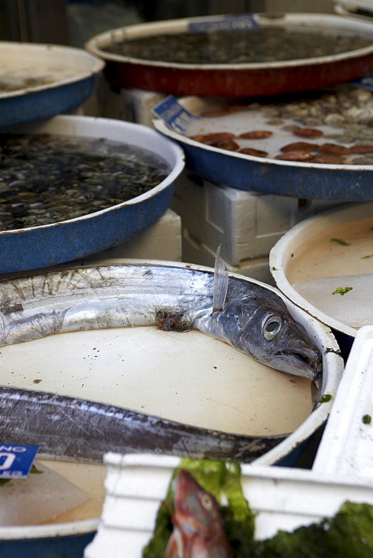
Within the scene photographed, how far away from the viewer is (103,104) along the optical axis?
144 inches

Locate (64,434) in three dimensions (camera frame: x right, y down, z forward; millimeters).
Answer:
(-298, 379, 1386)

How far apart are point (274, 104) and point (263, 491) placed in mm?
2702

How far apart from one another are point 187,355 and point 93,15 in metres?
4.04

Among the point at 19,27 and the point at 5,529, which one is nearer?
the point at 5,529

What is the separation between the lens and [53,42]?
469cm

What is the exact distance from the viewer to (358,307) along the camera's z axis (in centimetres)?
176

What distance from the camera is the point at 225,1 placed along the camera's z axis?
5.16 meters

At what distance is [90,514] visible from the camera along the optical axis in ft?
4.06

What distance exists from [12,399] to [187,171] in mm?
1549

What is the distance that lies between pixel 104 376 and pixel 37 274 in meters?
0.48

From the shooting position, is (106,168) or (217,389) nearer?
(217,389)

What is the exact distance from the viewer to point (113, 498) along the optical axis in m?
0.97

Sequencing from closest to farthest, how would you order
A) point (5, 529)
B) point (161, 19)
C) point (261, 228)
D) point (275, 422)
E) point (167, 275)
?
point (5, 529) < point (275, 422) < point (167, 275) < point (261, 228) < point (161, 19)

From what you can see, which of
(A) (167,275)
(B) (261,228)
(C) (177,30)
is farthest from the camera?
(C) (177,30)

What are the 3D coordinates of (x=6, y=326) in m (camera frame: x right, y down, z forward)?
(-0.57, 0.15, 1.81)

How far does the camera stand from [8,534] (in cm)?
107

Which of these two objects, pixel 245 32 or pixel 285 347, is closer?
pixel 285 347

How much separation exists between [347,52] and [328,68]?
1.21ft

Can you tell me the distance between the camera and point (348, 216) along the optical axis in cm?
237

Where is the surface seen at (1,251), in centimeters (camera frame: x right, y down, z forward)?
(-57, -9, 175)

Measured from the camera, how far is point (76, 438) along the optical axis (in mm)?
1377

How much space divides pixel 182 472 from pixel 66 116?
236 cm
